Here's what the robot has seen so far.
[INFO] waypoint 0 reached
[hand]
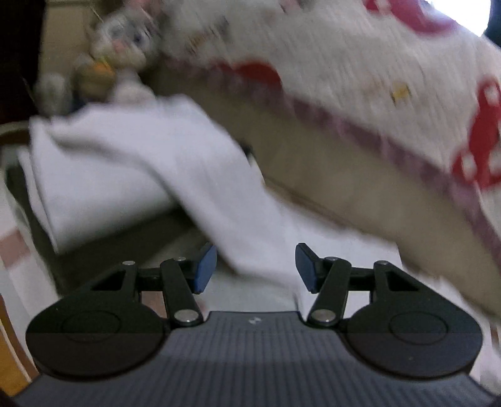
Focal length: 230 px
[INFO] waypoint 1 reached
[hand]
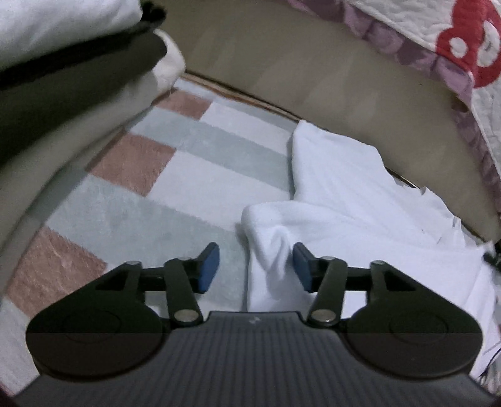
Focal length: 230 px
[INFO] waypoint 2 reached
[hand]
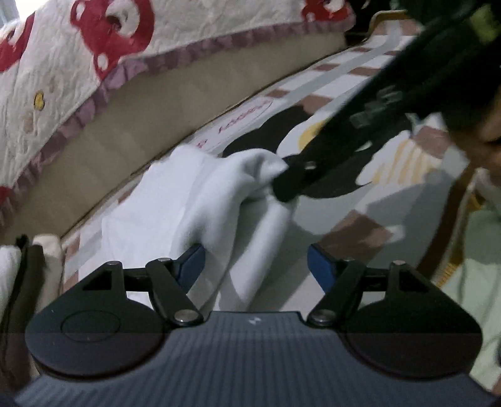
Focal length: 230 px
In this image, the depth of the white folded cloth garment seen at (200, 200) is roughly fifteen centimetres.
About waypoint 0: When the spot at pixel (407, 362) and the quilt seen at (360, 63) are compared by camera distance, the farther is the quilt seen at (360, 63).
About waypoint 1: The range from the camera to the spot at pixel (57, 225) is twelve centimetres.
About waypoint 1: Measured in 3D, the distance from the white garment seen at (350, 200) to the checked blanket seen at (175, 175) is eighteen centimetres.
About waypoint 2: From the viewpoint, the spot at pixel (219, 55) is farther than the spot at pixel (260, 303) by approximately twenty-eight centimetres.
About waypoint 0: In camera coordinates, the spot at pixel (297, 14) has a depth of thirty-nine centimetres.
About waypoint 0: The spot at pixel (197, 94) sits fifty-five centimetres from the camera.
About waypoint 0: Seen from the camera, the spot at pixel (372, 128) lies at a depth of forty centimetres.
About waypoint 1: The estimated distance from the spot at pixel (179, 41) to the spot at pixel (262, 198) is thirty-one centimetres.
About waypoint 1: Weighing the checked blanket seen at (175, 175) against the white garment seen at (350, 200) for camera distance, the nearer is the checked blanket.
